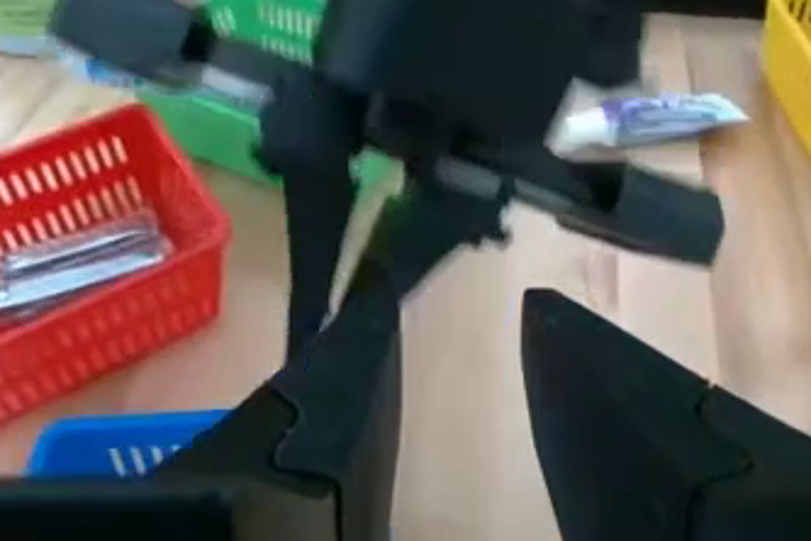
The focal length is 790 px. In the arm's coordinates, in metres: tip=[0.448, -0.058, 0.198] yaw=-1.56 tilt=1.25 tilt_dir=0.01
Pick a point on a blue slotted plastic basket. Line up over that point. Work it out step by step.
Blue slotted plastic basket: pixel (86, 444)
Going straight down, the gripper lands: below the image
Offset right in the image ≈ -0.112 m
Offset up in the image ≈ 0.077 m
Image right, in the arm's axes = (cos(yaw), sin(yaw)) = (cos(-1.56), sin(-1.56)) = (0.011, -1.000)
Image up, in the arm's axes = (-sin(yaw), cos(yaw)) = (1.000, 0.011)
Move = offset right × image right + offset up × image up = -0.112 × (0.011, -1.000) + 0.077 × (1.000, 0.011) = (0.076, 0.113) m
New position = tip + move = (0.448, -0.058) + (0.076, 0.113) = (0.524, 0.055) m
Distance to move = √(0.076² + 0.113²) = 0.136 m
Already lined up (within 0.02 m)? 0.136 ≥ 0.02, so no
